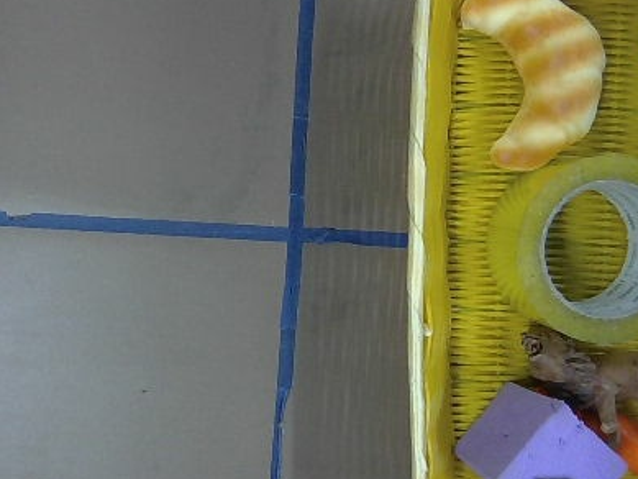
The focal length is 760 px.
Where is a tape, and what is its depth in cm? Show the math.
Pixel: (637, 302)
Edges: (593, 158), (593, 342)
Span in pixels = 342 - 158 = 184 px
True span ≈ 10.7 cm
Depth = focal length × true span / span in pixels = 760 × 10.7 / 184 = 44.2 cm
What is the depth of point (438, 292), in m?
0.463
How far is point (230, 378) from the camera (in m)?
0.497
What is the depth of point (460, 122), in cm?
48.7
